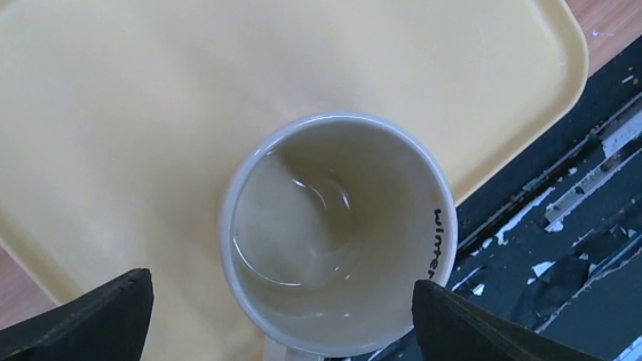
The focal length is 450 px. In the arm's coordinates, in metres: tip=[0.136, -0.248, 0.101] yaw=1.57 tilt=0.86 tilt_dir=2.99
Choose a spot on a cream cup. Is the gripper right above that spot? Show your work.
Cream cup: pixel (337, 234)
Going straight down, the gripper lands at: (255, 262)
Gap right in the picture ≈ 0.043 m
Gap up in the picture ≈ 0.015 m
Picture right, in the arm's axes = (cos(yaw), sin(yaw)) = (cos(1.57), sin(1.57)) = (0.001, 1.000)
Picture up, in the arm's axes = (-sin(yaw), cos(yaw)) = (-1.000, 0.001)
Move = gap right × picture right + gap up × picture up = 0.043 × (0.001, 1.000) + 0.015 × (-1.000, 0.001) = (-0.015, 0.043) m
Goal = tip + move = (0.136, -0.248) + (-0.015, 0.043) = (0.121, -0.205) m
Distance to move = √((-0.015)² + 0.043²) = 0.046 m
Lined up (within 0.02 m)? 0.046 ≥ 0.02, so no
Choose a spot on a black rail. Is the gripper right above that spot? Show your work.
Black rail: pixel (551, 237)
Going straight down, the gripper lands at: (255, 262)
Gap right in the picture ≈ 0.180 m
Gap up in the picture ≈ 0.014 m
Picture right, in the arm's axes = (cos(yaw), sin(yaw)) = (cos(1.57), sin(1.57)) = (0.001, 1.000)
Picture up, in the arm's axes = (-sin(yaw), cos(yaw)) = (-1.000, 0.001)
Move = gap right × picture right + gap up × picture up = 0.180 × (0.001, 1.000) + 0.014 × (-1.000, 0.001) = (-0.014, 0.180) m
Goal = tip + move = (0.136, -0.248) + (-0.014, 0.180) = (0.122, -0.068) m
Distance to move = √((-0.014)² + 0.180²) = 0.181 m
Lined up (within 0.02 m)? 0.181 ≥ 0.02, so no
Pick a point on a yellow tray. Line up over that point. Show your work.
Yellow tray: pixel (140, 89)
Going straight down, the gripper lands at: (255, 262)
Gap right in the picture ≈ -0.059 m
Gap up in the picture ≈ 0.084 m
Picture right, in the arm's axes = (cos(yaw), sin(yaw)) = (cos(1.57), sin(1.57)) = (0.001, 1.000)
Picture up, in the arm's axes = (-sin(yaw), cos(yaw)) = (-1.000, 0.001)
Move = gap right × picture right + gap up × picture up = -0.059 × (0.001, 1.000) + 0.084 × (-1.000, 0.001) = (-0.084, -0.059) m
Goal = tip + move = (0.136, -0.248) + (-0.084, -0.059) = (0.052, -0.307) m
Distance to move = √((-0.084)² + (-0.059)²) = 0.103 m
Lined up to begin with (within 0.02 m)? 0.103 ≥ 0.02, so no
